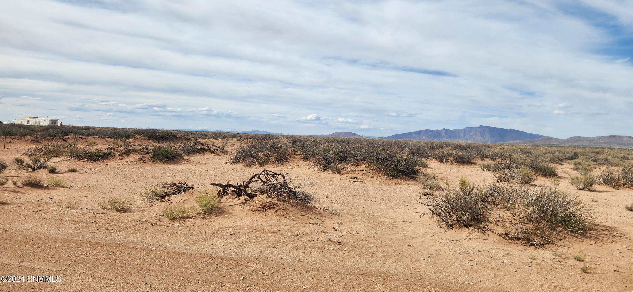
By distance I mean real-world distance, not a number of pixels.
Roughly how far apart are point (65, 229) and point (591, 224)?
417 inches

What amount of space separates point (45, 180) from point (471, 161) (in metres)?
24.3

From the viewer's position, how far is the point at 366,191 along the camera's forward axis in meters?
12.1

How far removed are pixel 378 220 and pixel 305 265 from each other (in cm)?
356

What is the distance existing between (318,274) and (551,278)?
3.46m

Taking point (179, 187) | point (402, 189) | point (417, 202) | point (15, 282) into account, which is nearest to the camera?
point (15, 282)

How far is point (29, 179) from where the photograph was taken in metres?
8.77

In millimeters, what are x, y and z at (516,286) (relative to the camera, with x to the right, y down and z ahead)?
(2828, 1993, 4352)

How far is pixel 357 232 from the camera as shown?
641cm

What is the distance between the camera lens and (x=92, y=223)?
598 centimetres

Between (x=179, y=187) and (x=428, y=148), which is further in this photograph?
(x=428, y=148)

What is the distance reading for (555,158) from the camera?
2570cm

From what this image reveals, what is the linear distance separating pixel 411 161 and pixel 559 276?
1128 cm

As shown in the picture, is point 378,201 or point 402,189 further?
point 402,189

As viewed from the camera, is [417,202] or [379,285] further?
[417,202]

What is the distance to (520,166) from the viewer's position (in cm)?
1761

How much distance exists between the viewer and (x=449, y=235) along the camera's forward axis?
6422 mm

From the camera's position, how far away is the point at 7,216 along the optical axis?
6.06 m

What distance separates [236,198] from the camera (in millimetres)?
7719

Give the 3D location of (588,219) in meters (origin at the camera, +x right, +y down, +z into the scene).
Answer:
(5.87, 1.60, 6.65)

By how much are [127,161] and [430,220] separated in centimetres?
1633

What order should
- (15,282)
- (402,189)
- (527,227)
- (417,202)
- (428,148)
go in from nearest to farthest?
(15,282) < (527,227) < (417,202) < (402,189) < (428,148)

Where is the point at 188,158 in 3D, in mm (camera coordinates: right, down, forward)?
(-8596, 860, 20750)
